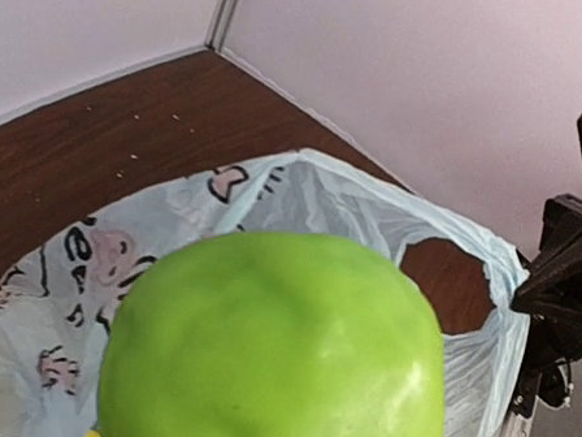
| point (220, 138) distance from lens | 0.620 m. |
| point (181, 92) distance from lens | 0.664 m. |
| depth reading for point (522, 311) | 0.233 m. |
